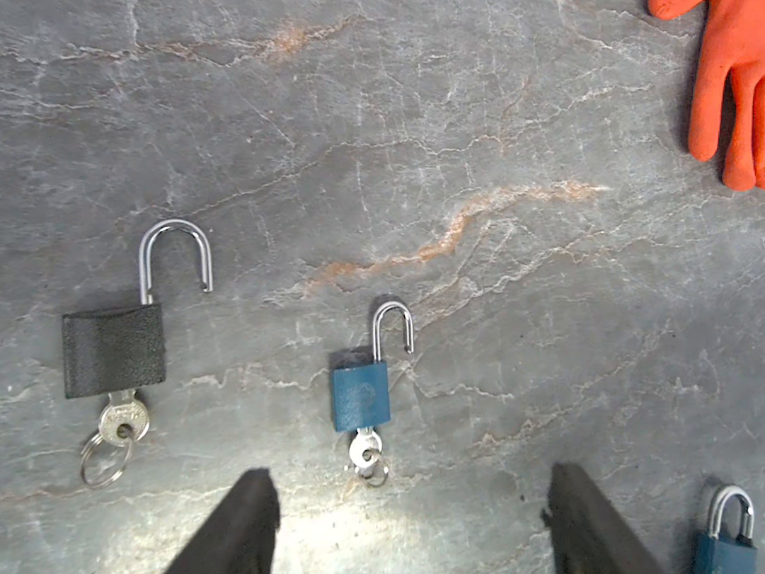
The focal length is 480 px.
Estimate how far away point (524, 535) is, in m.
0.236
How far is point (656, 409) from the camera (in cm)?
26.9
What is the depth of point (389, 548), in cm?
21.3
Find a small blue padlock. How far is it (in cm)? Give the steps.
Position in the image: (722, 567)
Edges: (696, 548), (756, 553)
Apparent span = sqrt((756 - 696)^2 + (553 - 548)^2) = 60 px
Physical span: about 3.5 cm
Distance from the camera = focal length * physical span / apparent span = 480 * 3.5 / 60 = 28.0 cm
